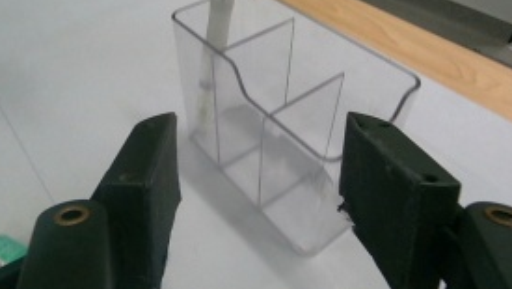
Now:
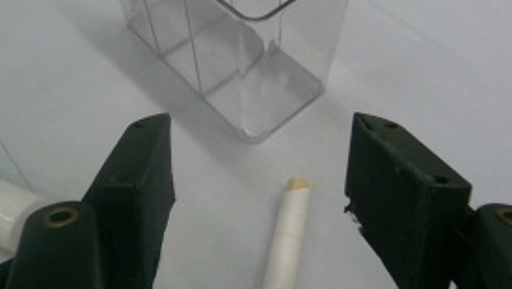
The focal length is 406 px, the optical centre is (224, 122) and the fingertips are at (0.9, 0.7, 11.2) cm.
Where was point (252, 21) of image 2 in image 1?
[327, 162]
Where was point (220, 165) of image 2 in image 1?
[276, 274]
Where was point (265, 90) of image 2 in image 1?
[318, 207]
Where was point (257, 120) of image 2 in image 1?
[310, 235]
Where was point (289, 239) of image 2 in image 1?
out of view
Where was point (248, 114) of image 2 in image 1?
[301, 228]
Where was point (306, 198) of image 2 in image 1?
out of view
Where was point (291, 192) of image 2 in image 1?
out of view
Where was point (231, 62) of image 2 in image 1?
[285, 178]
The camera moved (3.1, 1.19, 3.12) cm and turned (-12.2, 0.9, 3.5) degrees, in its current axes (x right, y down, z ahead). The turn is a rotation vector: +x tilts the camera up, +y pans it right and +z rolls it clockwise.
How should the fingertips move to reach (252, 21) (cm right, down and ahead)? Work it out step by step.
Same point in image 1: (327, 162)
Lens distortion: small
Without the rotation = (327, 162) rotated by (12.2, -0.9, -3.5) degrees = (320, 69)
Parallax in x = 320 - 252 = 68 px
Pixels from centre = 320 - 224 = 96 px
Depth = (focal length × move right - pixels from centre × move ahead) / parallax = (406 × 3.1 - 96 × 3.12) / 68 = (1258.6 - 299.52) / 68 = 959.08 / 68 = 14.1 cm
Right of the camera = (x - centre x) × depth / focal length = (252 - 224) × 14.1 / 406 = 1.0 cm
Down from the camera = (y - centre y) × depth / focal length = (21 - 122) × 14.1 / 406 = -3.5 cm
Offset = (right, down, depth) - fingertips = (1.0, -3.5, 14.1) - (0.9, 0.7, 11.2) = (0.1, -4.2, 2.9) cm
If I closed now, would that point be between the fingertips? no
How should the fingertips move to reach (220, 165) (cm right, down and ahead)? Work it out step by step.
Same point in image 1: (276, 274)
Lens distortion: small
Without the rotation = (276, 274) rotated by (12.2, -0.9, -3.5) degrees = (273, 178)
Parallax in x = 273 - 220 = 53 px
Pixels from centre = 273 - 224 = 49 px
Depth = (focal length × move right - pixels from centre × move ahead) / parallax = (406 × 3.1 - 49 × 3.12) / 53 = (1258.6 - 152.88) / 53 = 1105.72 / 53 = 20.9 cm
Right of the camera = (x - centre x) × depth / focal length = (220 - 224) × 20.9 / 406 = -0.2 cm
Down from the camera = (y - centre y) × depth / focal length = (165 - 122) × 20.9 / 406 = 2.2 cm
Offset = (right, down, depth) - fingertips = (-0.2, 2.2, 20.9) - (0.9, 0.7, 11.2) = (-1.1, 1.5, 9.7) cm
If I closed now, would that point be between the fingertips? no
